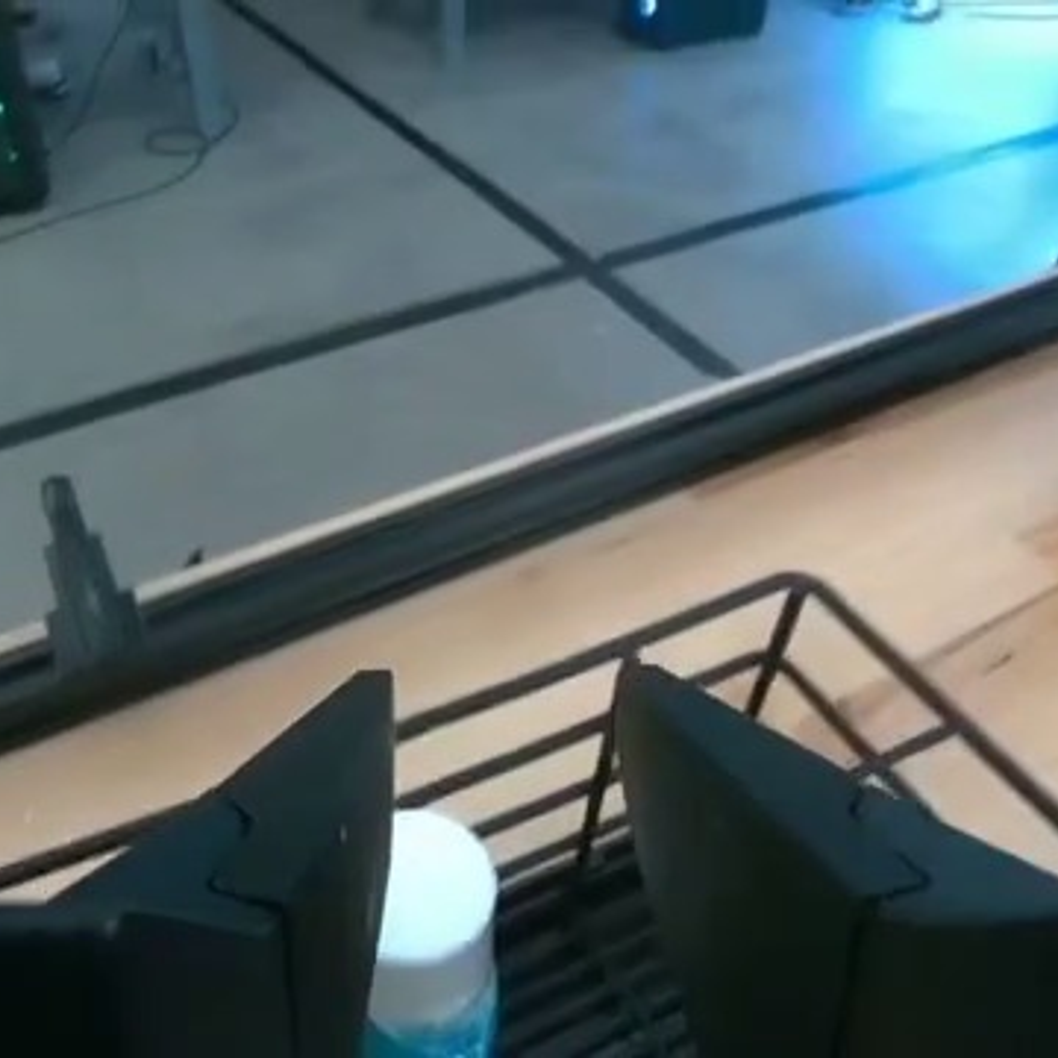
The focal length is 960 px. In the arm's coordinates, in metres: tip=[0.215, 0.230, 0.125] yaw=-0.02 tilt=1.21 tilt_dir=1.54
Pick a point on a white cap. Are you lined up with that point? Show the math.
White cap: pixel (439, 894)
Where the gripper would land, going straight down: (502, 858)
Offset right in the image ≈ -0.008 m
Offset up in the image ≈ -0.005 m
Image right, in the arm's axes = (cos(yaw), sin(yaw)) = (cos(-0.02), sin(-0.02)) = (1.000, -0.020)
Image up, in the arm's axes = (-sin(yaw), cos(yaw)) = (0.020, 1.000)
Move = offset right × image right + offset up × image up = -0.008 × (1.000, -0.020) + (-0.005) × (0.020, 1.000) = (-0.008, -0.005) m
New position = tip + move = (0.215, 0.230) + (-0.008, -0.005) = (0.207, 0.225) m
Distance to move = √((-0.008)² + (-0.005)²) = 0.009 m
Lined up (within 0.02 m)? 0.009 < 0.02, so yes
